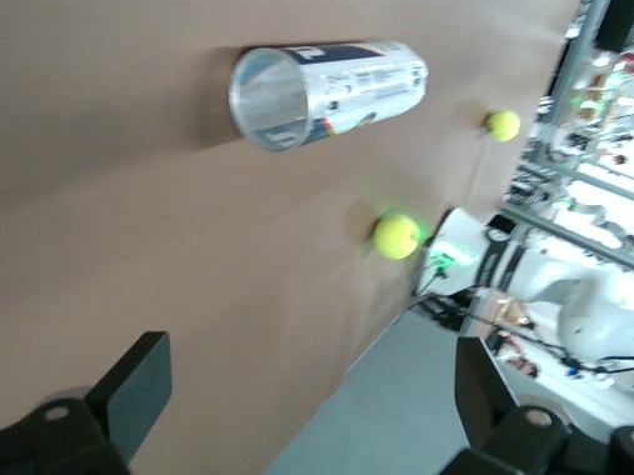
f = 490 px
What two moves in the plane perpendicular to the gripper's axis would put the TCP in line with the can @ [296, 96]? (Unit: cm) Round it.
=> left by 2 centimetres; up by 11 centimetres
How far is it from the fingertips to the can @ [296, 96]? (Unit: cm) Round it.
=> 22 centimetres
